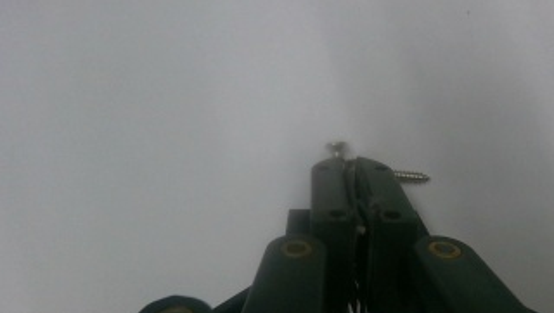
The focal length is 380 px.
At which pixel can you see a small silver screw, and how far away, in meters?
(407, 175), 0.113 meters

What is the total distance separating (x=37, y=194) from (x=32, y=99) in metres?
0.035

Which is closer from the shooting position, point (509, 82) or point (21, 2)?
point (509, 82)

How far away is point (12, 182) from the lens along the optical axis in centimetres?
13.4

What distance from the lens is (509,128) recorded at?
0.112 m

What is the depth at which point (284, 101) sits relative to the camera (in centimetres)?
12.5

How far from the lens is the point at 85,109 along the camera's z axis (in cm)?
13.6

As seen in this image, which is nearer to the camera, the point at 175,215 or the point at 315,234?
the point at 315,234

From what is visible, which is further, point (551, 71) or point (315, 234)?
point (551, 71)

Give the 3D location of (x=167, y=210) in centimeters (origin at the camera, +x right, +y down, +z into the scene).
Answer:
(-3.5, 1.7, 12.3)

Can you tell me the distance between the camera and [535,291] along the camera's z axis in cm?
10.0

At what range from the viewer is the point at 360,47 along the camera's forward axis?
12.6 centimetres

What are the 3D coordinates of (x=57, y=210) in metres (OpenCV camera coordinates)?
(-0.071, 0.018, 0.129)

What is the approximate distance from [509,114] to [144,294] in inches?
5.00

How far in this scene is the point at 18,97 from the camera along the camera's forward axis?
0.142m

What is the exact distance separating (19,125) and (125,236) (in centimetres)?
5.7

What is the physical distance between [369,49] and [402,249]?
0.076 m

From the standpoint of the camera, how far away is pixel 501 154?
0.363 ft
